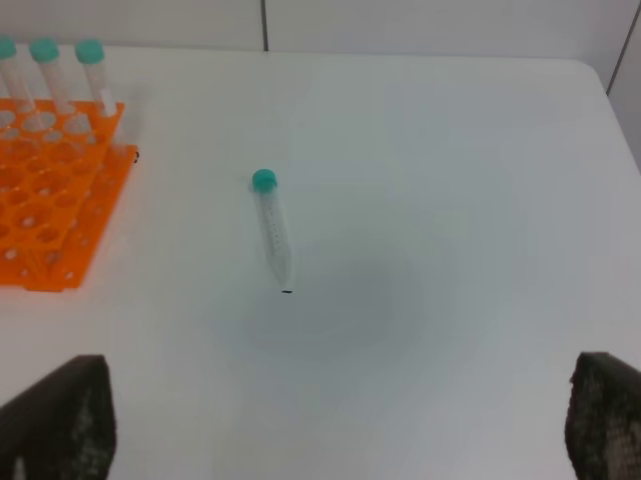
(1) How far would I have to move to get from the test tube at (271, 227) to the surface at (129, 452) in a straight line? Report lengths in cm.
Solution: They're about 20.8 cm apart.
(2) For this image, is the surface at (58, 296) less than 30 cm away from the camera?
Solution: No
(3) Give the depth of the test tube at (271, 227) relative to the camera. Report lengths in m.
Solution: 0.514 m.
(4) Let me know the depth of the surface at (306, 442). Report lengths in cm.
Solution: The surface at (306, 442) sits about 39.3 cm away.
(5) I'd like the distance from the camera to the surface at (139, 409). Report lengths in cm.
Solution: 40.3 cm or so.
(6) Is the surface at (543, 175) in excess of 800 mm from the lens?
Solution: No
